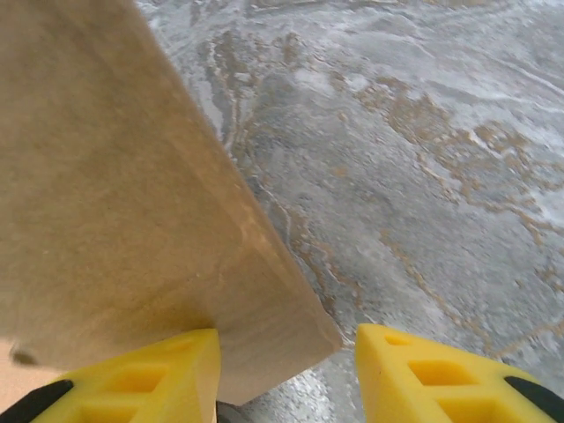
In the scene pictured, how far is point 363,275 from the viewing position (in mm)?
176

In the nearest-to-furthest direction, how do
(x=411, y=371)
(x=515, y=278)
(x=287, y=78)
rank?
(x=411, y=371), (x=515, y=278), (x=287, y=78)

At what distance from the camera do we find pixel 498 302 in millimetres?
149

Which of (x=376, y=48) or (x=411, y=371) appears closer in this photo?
(x=411, y=371)

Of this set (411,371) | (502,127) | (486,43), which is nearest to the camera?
(411,371)

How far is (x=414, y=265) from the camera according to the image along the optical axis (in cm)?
16.8

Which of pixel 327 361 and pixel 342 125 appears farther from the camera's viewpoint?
pixel 342 125

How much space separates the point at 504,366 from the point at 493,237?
0.108m

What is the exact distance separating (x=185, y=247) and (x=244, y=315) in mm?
30

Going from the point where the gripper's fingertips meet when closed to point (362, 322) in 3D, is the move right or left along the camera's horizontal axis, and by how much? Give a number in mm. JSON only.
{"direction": "right", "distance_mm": 38}

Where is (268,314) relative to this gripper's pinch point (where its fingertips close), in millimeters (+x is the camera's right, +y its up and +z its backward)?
(-5, 6, -7)

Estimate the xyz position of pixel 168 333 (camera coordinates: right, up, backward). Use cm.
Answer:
(-3.1, -3.3, -9.2)

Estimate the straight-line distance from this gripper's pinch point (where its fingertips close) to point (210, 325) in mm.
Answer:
22

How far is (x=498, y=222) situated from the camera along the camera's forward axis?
6.31 inches

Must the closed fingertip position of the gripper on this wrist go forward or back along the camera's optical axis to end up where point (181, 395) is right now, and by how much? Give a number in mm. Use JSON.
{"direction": "back", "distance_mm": 29}

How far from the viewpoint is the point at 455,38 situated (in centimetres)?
20.6

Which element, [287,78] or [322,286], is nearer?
[322,286]

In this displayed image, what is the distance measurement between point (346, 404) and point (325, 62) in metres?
0.211

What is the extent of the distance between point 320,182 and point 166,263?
0.139 meters

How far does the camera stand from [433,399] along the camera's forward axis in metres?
0.058

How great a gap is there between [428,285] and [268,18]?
0.244m

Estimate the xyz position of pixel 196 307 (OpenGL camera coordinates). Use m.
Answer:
(-0.022, -0.025, -0.089)

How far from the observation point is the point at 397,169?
190 mm

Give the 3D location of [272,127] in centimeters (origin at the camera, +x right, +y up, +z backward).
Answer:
(-0.7, 5.8, -23.7)

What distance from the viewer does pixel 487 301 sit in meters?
0.150

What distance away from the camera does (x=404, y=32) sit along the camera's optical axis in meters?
0.223

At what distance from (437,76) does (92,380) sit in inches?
8.58
